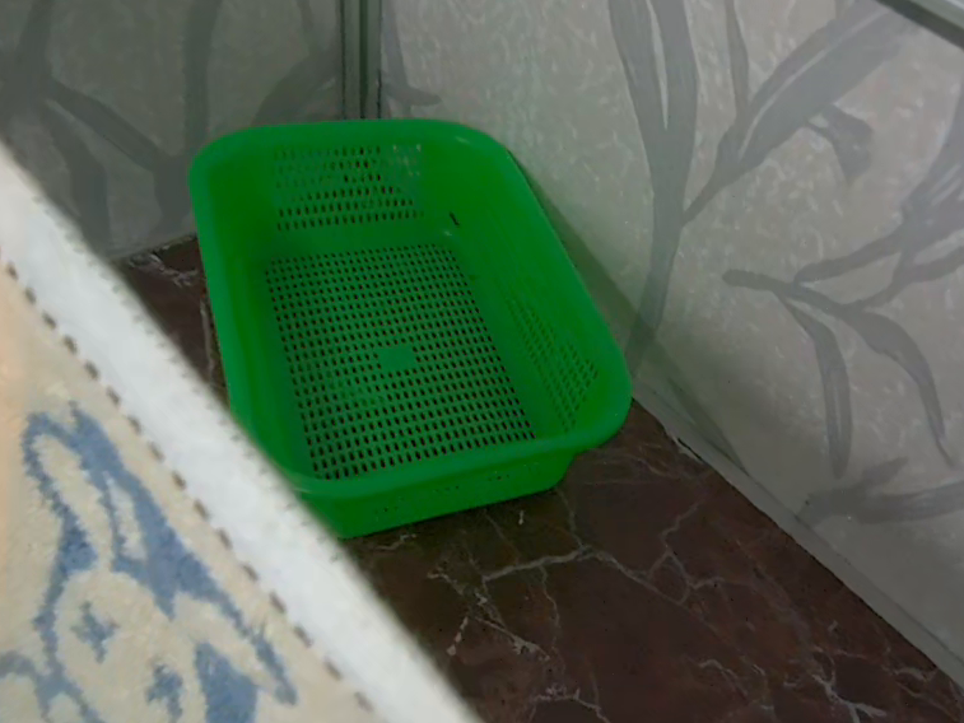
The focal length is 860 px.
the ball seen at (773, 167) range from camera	Not in view.
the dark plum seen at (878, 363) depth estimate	Not in frame.
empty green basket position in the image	(394, 315)
